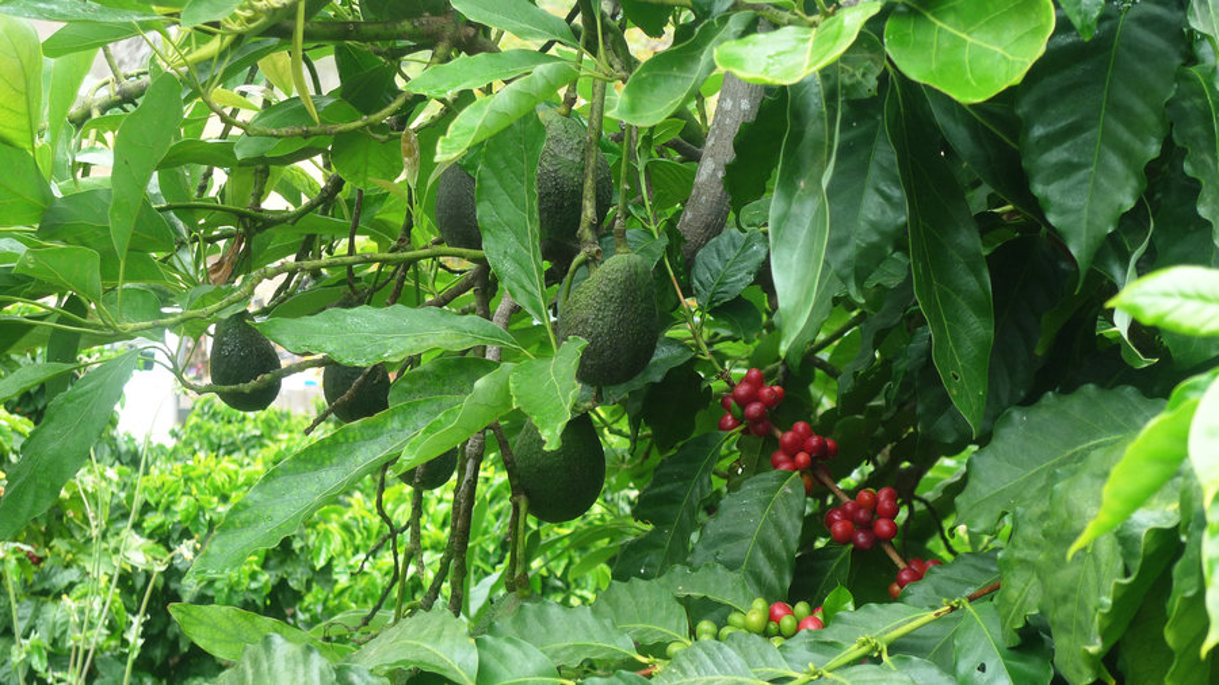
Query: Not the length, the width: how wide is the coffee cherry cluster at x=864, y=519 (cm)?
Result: 5.1 centimetres.
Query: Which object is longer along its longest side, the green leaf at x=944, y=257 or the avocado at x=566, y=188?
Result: The green leaf.
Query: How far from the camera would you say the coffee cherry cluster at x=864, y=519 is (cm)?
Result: 105.0 centimetres.
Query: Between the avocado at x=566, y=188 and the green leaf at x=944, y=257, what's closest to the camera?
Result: The green leaf.
